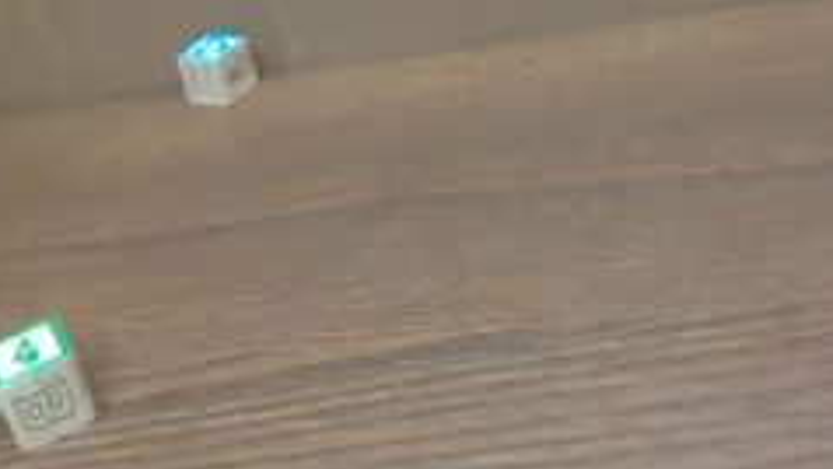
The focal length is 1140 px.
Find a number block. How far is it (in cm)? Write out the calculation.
Pixel: (33, 372)
Edges: (18, 332), (63, 435)
Size in pixels = √((63 − 18)² + (435 − 332)²) = 112 px
True size ≈ 4.0 cm
Depth = focal length × true size ÷ size in pixels = 1140 × 4.0 ÷ 112 = 40.7 cm
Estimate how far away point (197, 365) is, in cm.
42.6
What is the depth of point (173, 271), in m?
0.490
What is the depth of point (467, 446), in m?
0.355
